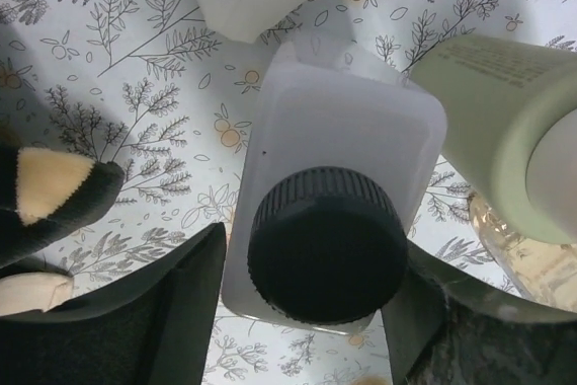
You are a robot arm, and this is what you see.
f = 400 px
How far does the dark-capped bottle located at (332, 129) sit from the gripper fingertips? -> 6.5 centimetres.
